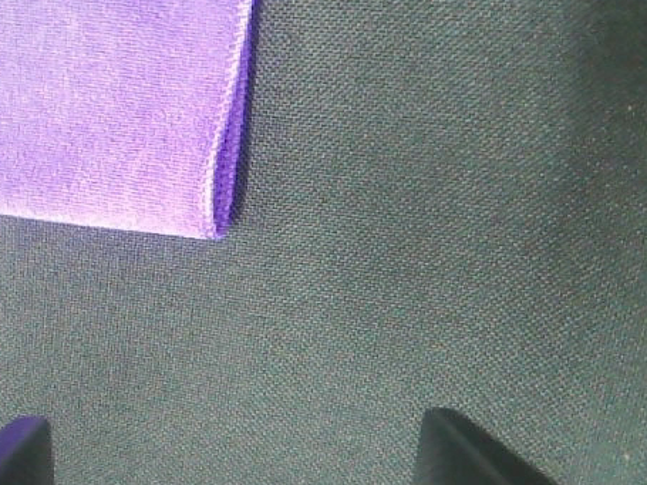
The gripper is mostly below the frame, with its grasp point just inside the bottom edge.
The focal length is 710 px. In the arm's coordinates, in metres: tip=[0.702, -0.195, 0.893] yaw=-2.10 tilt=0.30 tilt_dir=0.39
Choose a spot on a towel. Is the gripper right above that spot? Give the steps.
Towel: pixel (66, 93)
Where the gripper would land: (312, 300)
Gap right in the picture ~ -0.089 m
Gap up in the picture ~ 0.072 m
Picture right, in the arm's axes = (cos(yaw), sin(yaw)) = (cos(-2.10), sin(-2.10)) = (-0.505, -0.863)
Picture up, in the arm's axes = (-sin(yaw), cos(yaw)) = (0.863, -0.505)
Move = gap right * picture right + gap up * picture up = -0.089 * (-0.505, -0.863) + 0.072 * (0.863, -0.505) = (0.107, 0.040) m
Goal = tip + move = (0.702, -0.195) + (0.107, 0.040) = (0.809, -0.155) m
Length of the move = sqrt(0.107**2 + 0.040**2) = 0.114 m
Lined up (within 0.02 m)? 0.114 >= 0.02, so no
